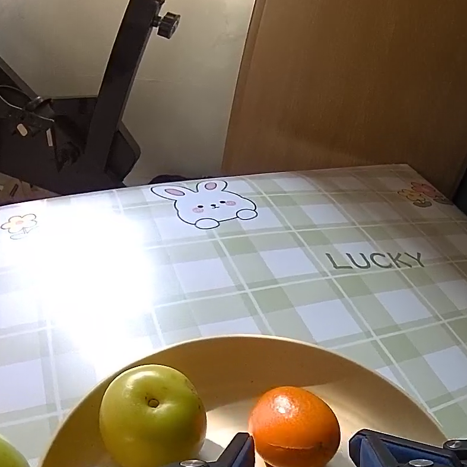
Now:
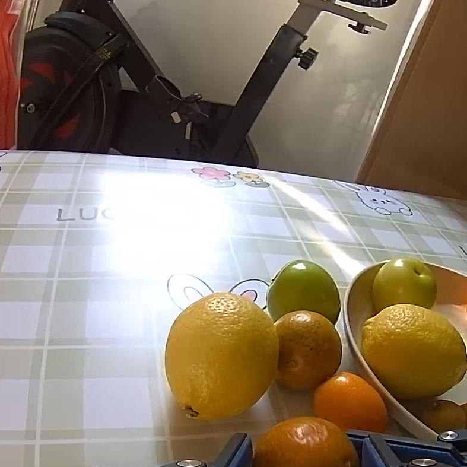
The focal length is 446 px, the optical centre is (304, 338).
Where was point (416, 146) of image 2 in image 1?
[286, 107]
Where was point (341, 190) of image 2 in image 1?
[153, 203]
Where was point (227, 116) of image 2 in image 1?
[93, 108]
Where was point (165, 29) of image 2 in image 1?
[31, 26]
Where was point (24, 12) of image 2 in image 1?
out of view
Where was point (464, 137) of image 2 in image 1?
[348, 84]
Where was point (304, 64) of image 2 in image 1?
[164, 33]
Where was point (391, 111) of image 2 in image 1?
[244, 70]
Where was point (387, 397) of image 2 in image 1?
out of view
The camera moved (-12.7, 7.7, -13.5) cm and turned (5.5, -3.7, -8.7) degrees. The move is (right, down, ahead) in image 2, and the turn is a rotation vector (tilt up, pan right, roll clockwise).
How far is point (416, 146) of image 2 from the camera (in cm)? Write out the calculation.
Same point in image 1: (286, 107)
Lens distortion: too large to triangulate
Estimated depth ≈ 63.6 cm
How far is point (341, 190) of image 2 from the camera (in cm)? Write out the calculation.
Same point in image 1: (153, 203)
Lens distortion: too large to triangulate
Estimated depth ≈ 48.6 cm
